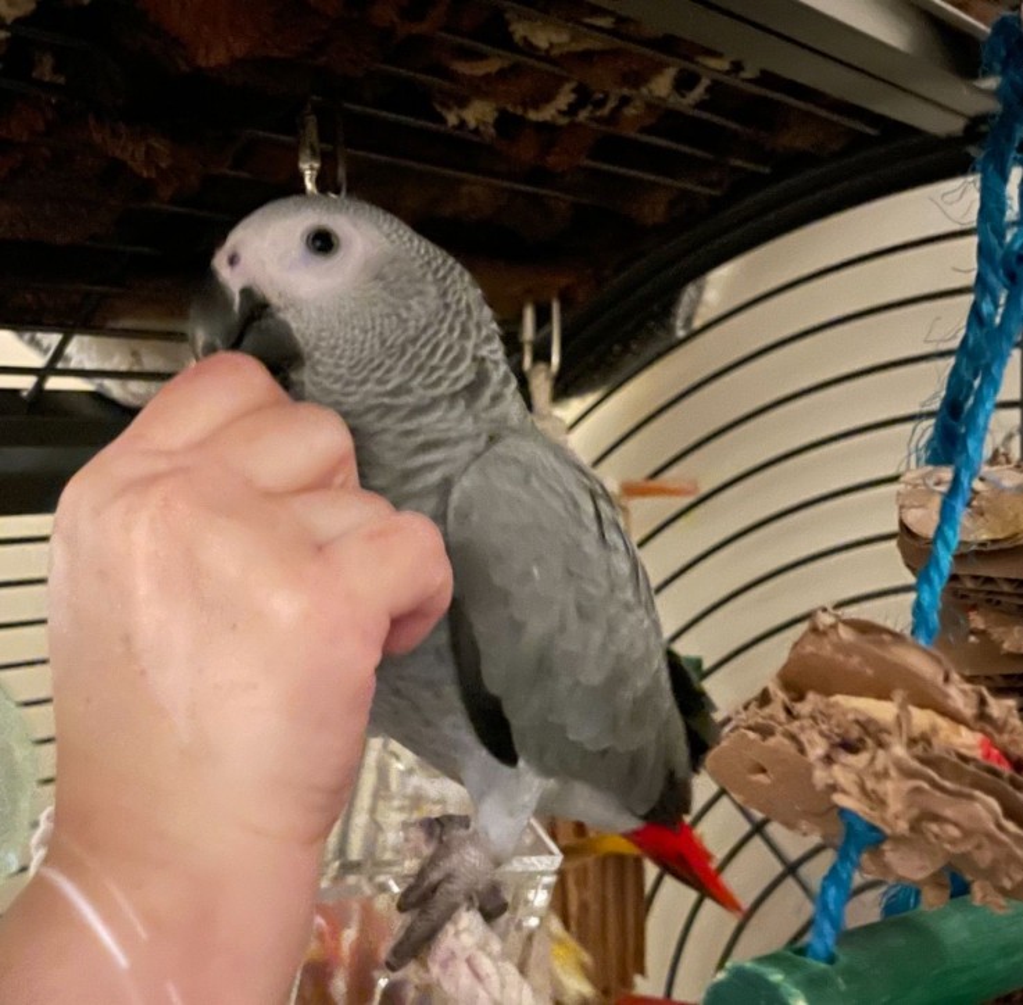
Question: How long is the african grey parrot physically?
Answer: About 0.300 metres, I think.

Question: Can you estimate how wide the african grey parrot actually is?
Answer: I'd put it at 0.090 metres.

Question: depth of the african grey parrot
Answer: Around 0.455 metres.

